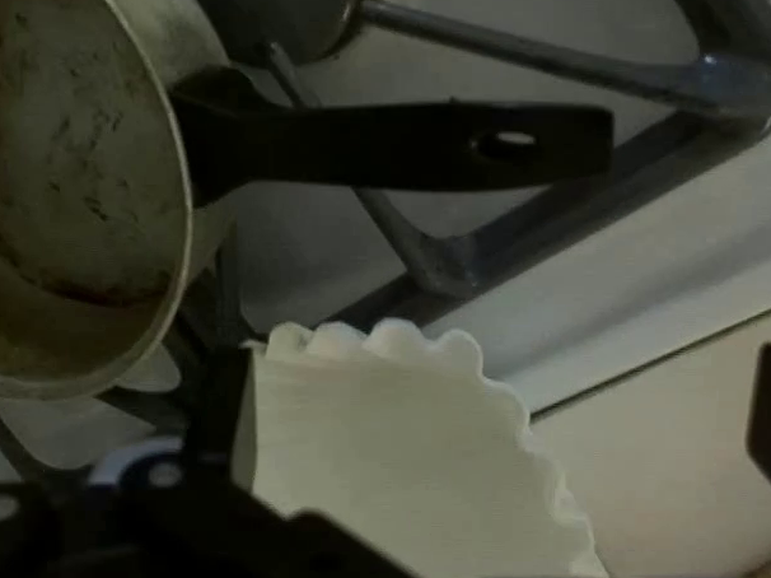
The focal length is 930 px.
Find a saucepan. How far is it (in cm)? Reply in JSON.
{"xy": [15, 124], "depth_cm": 33.7}
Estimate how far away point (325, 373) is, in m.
0.32
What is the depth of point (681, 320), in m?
0.28
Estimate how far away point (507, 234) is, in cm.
30.5
